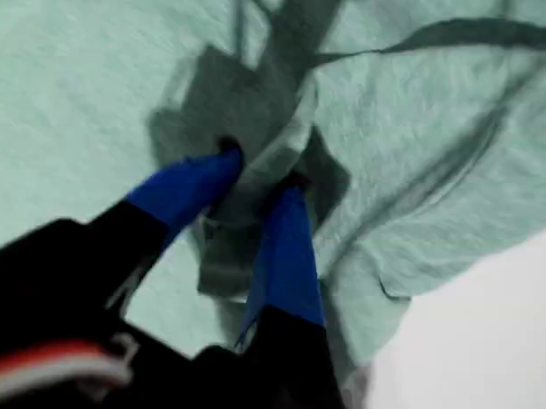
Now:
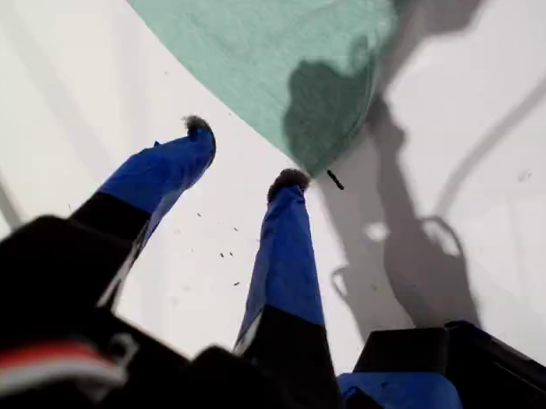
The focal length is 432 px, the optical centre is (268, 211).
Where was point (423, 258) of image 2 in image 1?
out of view
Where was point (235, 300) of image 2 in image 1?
out of view
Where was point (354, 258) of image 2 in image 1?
out of view
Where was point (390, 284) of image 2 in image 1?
out of view
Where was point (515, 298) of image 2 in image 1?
out of view
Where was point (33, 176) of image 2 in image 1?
out of view
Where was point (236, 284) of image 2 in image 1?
out of view
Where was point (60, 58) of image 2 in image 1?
out of view
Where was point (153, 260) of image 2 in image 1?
out of view
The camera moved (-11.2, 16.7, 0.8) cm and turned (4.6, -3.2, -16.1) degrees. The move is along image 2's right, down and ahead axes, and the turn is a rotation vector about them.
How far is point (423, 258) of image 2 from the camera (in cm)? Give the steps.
Match in image 1: out of view, so can't triangulate
Depth ≈ 27.1 cm
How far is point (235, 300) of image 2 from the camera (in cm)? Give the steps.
Match in image 1: out of view, so can't triangulate
Depth ≈ 34.3 cm
